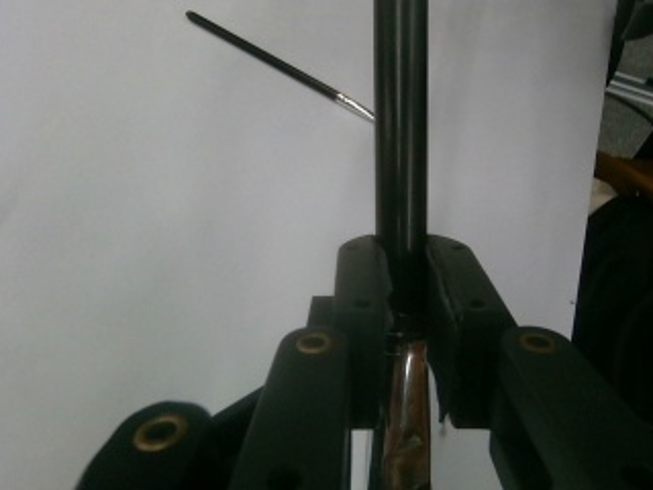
So how far away from us is the thin brush at (274, 64) in this picture in metres? Reply in plain English. Close to 0.275m.
So how far away from us is pixel (258, 223) in this picture in metres? Reply in plain English. Close to 0.236m.
So how far away from us is the stick at (400, 123) in this picture in metres? Reply in plain English. Close to 0.084m.
So how far away from us is pixel (101, 376) in this picture in metres? Reply in plain English. Close to 0.203m.
So how far away from us is pixel (474, 31) in this picture in metres? Reply in plain English. Close to 0.300m.
So how far away from us is pixel (507, 217) in this picture in metres? Reply in plain English. Close to 0.245m.
Of pixel (141, 382) and pixel (266, 186), which sits deeper in the scene? Reply in plain English. Pixel (266, 186) is more distant.
Distance of pixel (133, 313) from the lens in metres? Reply in plain English. I'd say 0.215m.
